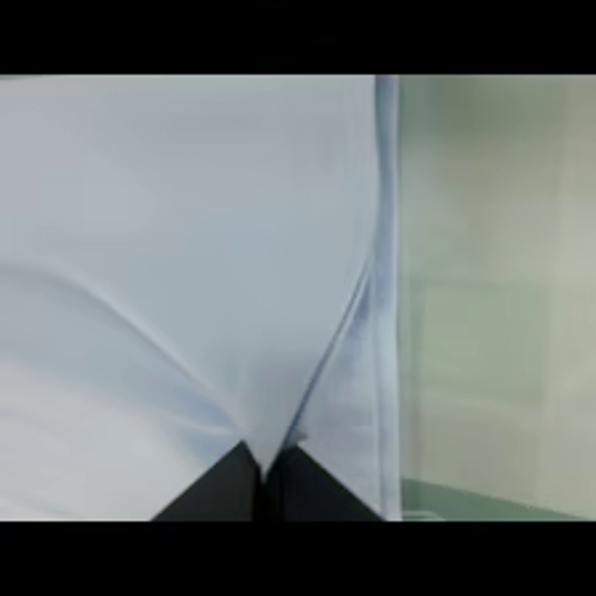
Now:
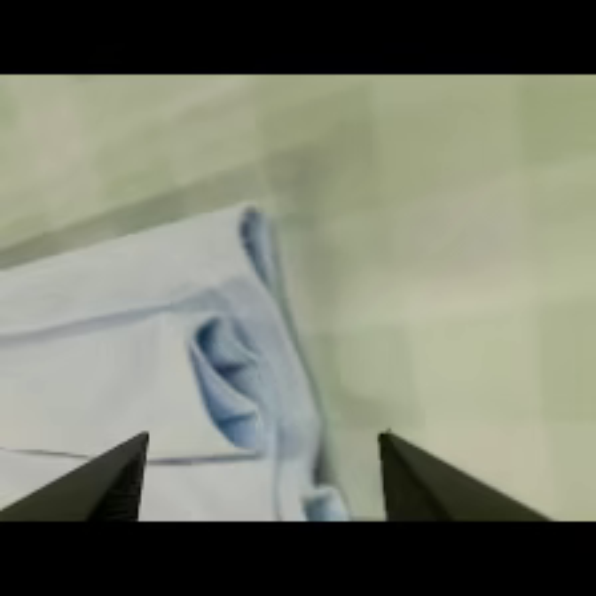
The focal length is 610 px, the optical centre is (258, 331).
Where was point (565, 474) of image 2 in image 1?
out of view
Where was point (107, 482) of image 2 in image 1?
on the gripper
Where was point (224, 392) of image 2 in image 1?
moved
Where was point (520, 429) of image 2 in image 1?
out of view
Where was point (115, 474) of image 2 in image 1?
on the gripper
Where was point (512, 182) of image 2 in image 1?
out of view
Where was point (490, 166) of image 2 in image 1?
out of view
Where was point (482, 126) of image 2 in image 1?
out of view
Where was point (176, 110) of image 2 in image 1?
out of view
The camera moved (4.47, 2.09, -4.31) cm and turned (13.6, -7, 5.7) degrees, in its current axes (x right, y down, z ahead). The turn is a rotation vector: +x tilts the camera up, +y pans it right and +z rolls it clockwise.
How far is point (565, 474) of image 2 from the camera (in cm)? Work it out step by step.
In image 1: out of view, so can't triangulate
Estimated depth ≈ 19.5 cm
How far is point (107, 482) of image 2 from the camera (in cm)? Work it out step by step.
In image 1: it moves with the camera, so can't triangulate
Estimated depth ≈ 15.5 cm
